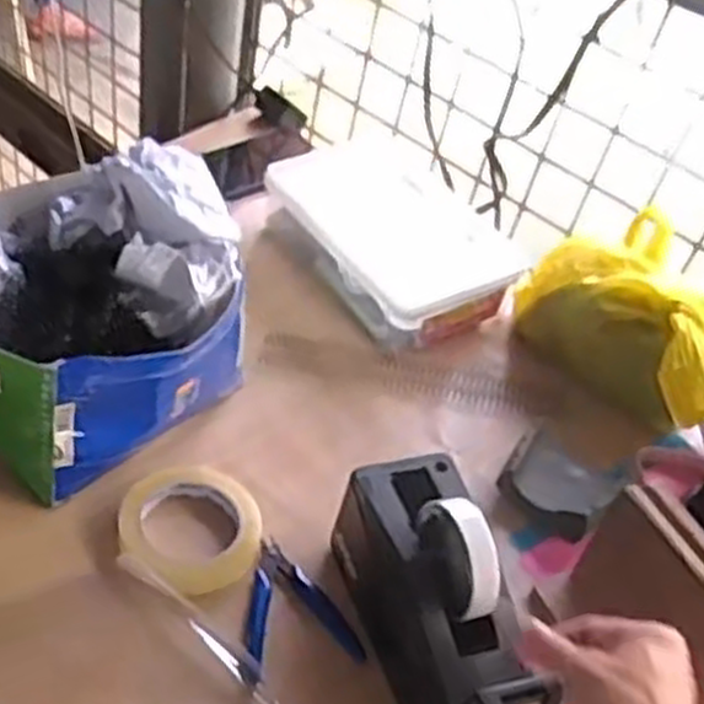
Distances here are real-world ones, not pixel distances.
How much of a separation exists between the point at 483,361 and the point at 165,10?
567mm

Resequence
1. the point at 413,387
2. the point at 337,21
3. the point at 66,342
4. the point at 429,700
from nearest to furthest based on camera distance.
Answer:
1. the point at 429,700
2. the point at 66,342
3. the point at 413,387
4. the point at 337,21

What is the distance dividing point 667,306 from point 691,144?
145 mm

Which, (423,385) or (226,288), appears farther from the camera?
(423,385)

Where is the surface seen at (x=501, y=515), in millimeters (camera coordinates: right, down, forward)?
(121, 136, 803)

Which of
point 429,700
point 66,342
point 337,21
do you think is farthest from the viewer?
point 337,21

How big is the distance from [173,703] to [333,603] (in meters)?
0.143

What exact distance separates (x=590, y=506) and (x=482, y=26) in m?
0.499

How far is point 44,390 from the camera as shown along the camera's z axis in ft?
2.103

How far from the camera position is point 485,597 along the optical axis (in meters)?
0.616

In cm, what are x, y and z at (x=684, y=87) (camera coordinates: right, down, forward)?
(26.9, -21.1, 91.1)

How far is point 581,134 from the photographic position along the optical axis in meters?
0.994

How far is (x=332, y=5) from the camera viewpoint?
1142 mm

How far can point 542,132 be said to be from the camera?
40.31 inches

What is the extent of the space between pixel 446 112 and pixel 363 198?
6.07 inches

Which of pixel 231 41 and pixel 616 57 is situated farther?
pixel 231 41

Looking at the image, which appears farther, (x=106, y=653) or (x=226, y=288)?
(x=226, y=288)

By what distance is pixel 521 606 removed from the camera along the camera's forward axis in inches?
29.06

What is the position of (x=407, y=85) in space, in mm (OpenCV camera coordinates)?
(51, -276, 1112)

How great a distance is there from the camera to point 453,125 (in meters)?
1.088

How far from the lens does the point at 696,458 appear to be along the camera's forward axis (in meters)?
0.879

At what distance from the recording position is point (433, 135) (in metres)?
1.094

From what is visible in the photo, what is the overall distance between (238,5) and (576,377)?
574 mm
